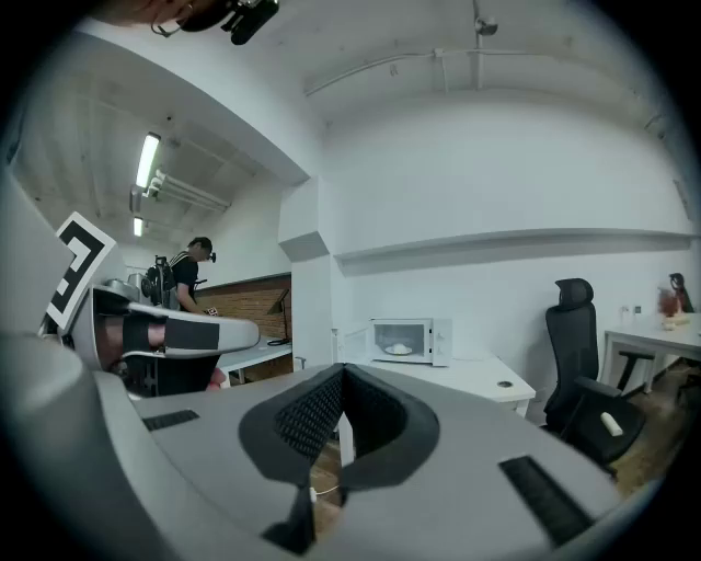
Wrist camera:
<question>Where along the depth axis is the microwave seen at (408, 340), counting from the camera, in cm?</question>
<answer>88.3cm</answer>
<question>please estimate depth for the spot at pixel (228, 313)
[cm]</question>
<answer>212.8cm</answer>
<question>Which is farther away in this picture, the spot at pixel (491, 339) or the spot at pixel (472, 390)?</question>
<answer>The spot at pixel (491, 339)</answer>
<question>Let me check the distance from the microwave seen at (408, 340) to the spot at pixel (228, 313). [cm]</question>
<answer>248.8cm</answer>
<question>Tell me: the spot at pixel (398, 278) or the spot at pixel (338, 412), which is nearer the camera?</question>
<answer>The spot at pixel (338, 412)</answer>
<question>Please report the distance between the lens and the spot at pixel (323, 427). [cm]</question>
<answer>7.4cm</answer>
